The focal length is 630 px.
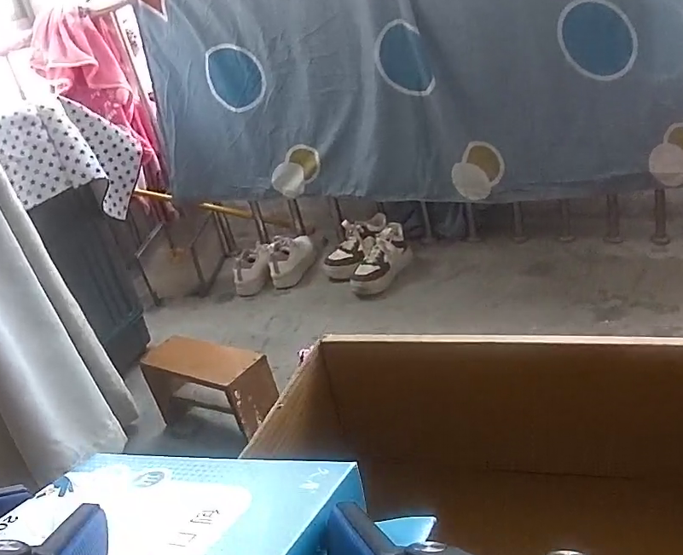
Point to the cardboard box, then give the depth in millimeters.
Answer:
(605, 465), 410 millimeters

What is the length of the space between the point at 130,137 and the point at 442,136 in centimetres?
85.7

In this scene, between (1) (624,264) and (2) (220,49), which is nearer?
(1) (624,264)

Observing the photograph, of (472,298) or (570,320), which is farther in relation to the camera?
(472,298)

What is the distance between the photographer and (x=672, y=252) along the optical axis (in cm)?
159.9

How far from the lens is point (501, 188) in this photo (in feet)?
5.791

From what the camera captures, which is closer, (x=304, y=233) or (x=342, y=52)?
(x=342, y=52)

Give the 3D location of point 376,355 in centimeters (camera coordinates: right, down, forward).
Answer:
(2.5, 5.4, 44.2)

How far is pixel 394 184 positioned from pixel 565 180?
0.506 metres

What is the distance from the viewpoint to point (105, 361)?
4.358 feet

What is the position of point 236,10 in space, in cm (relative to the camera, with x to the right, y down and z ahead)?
(-27.9, -80.3, 176.7)

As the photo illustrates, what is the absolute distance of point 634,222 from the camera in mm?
1714

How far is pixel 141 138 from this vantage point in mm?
2086

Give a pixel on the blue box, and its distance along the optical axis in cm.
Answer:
(213,551), 11.9 cm

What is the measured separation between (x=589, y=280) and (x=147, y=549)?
1.608 metres

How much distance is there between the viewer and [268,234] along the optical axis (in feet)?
7.034

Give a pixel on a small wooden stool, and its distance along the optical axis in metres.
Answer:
(206, 380), 1.210 metres

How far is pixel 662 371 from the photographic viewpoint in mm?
367

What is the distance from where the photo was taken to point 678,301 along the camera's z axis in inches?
55.30

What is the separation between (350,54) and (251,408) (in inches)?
41.08
